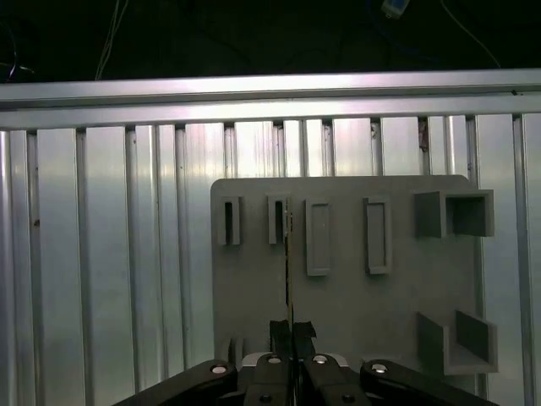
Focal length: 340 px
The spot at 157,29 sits 1097 mm from the camera.
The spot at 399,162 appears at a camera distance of 272 mm.
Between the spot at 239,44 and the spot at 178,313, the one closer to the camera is the spot at 178,313.
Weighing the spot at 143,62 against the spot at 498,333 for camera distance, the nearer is the spot at 498,333.
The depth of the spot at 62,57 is 1096 mm.
